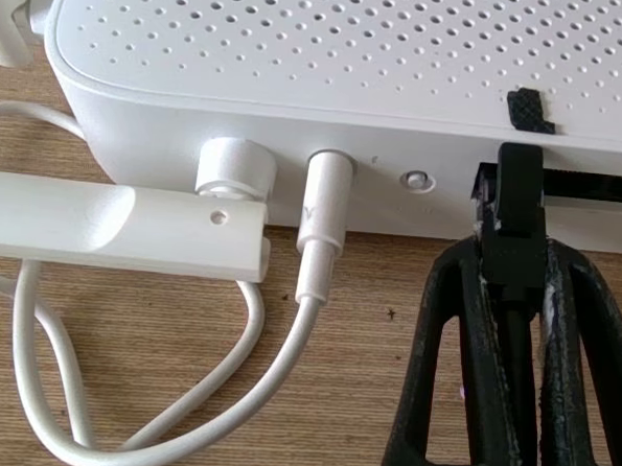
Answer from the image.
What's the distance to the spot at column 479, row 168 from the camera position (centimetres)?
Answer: 12.6 cm.
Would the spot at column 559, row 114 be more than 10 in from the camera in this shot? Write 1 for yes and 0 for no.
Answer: 0
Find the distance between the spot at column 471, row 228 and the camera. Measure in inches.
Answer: 5.5 in.
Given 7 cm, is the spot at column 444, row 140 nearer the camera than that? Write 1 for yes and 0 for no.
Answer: 0
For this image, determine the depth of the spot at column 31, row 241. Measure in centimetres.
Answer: 12.3 cm.
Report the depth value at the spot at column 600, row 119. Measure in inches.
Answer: 4.7 in.
